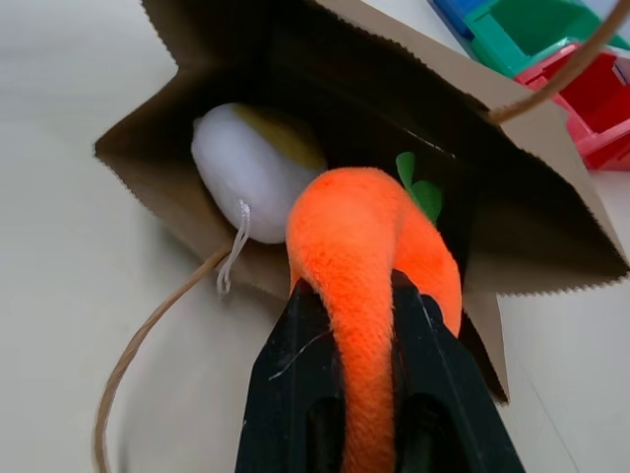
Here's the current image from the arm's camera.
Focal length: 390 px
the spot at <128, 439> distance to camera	149mm
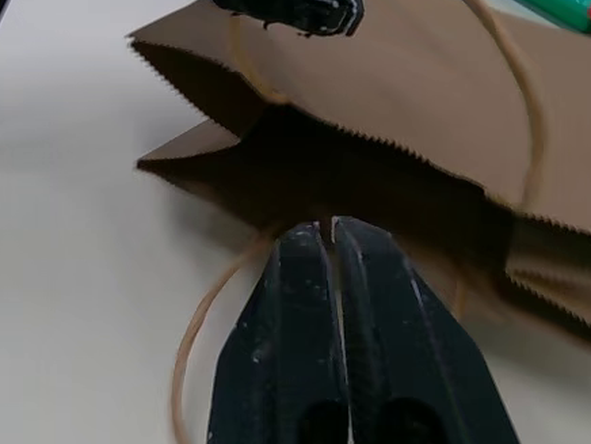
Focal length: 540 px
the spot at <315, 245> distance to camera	83mm
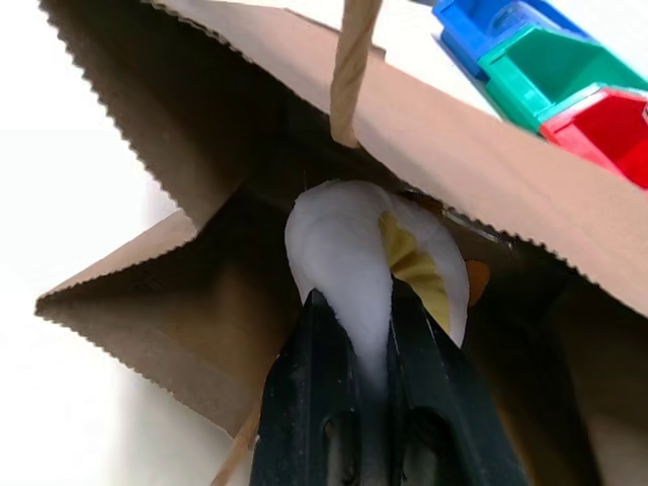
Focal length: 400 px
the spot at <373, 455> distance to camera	62mm
